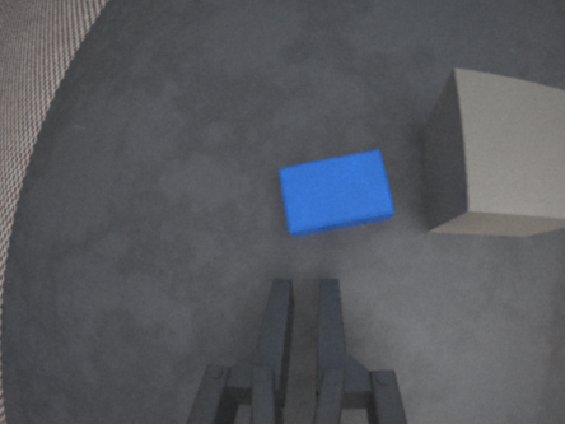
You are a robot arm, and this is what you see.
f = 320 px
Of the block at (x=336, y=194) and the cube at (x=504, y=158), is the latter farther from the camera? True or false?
False.
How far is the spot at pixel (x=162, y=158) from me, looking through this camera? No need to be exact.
16 centimeters.
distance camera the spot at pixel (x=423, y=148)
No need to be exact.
14 centimeters.
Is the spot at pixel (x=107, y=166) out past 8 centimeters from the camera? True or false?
True.
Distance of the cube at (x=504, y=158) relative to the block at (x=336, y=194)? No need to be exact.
6 centimeters.
